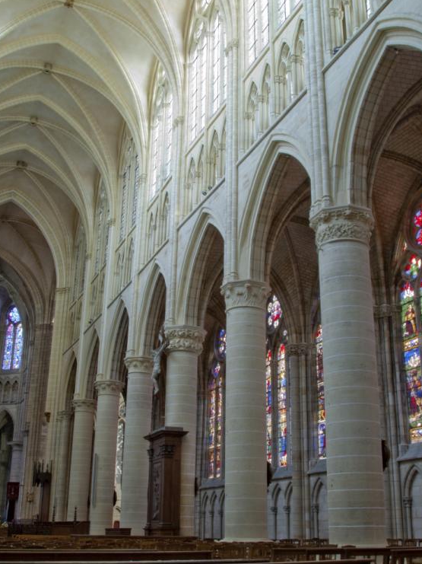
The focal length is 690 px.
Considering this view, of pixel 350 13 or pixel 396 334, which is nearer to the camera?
pixel 350 13

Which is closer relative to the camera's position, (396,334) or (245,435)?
(245,435)

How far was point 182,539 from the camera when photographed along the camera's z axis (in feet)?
49.3

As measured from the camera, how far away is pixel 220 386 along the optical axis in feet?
103

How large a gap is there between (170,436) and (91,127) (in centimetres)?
1734

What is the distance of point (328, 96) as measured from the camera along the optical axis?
13459 millimetres

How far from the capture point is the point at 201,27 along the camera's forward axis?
2331cm

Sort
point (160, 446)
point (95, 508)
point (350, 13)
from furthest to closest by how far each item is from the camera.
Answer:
point (95, 508)
point (160, 446)
point (350, 13)

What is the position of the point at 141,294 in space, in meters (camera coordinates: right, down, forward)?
(-2.54, 0.48, 25.18)

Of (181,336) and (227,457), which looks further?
(181,336)

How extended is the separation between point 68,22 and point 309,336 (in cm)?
1560

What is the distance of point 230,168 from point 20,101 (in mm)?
17339

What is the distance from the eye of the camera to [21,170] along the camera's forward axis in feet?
125

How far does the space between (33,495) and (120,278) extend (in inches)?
605

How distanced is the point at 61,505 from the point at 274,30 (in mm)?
25876

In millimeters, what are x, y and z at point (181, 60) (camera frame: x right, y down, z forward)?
(-1035, -7717, 24075)

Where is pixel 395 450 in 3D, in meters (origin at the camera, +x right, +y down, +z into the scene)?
(5.11, 4.69, 18.92)

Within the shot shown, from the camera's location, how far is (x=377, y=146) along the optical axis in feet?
44.1

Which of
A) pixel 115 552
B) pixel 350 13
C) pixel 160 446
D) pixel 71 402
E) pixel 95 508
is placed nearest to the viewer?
pixel 115 552

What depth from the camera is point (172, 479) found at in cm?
1930

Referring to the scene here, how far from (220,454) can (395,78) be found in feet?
66.8

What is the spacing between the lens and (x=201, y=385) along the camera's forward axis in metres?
32.8

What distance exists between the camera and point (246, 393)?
1544cm
